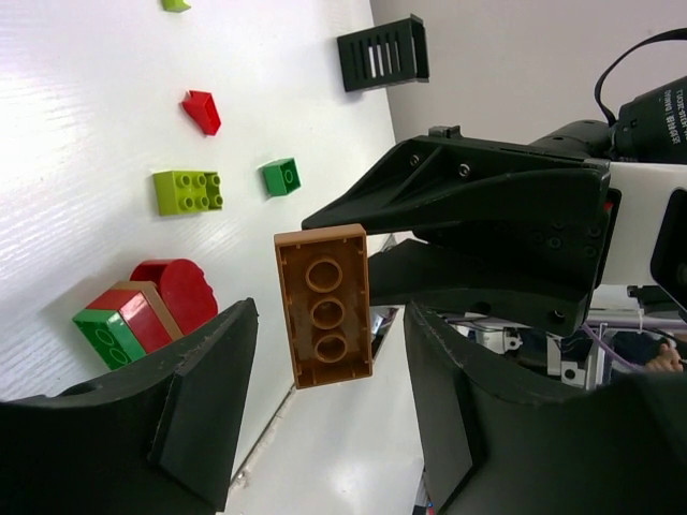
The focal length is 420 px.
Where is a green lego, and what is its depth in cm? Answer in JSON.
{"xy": [280, 174], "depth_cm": 41.7}
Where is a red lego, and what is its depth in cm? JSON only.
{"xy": [199, 104], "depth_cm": 32.8}
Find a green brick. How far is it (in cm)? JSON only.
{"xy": [103, 327], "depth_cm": 24.5}
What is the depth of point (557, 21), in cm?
68.3
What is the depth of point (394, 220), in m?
0.185
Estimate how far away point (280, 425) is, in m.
0.432
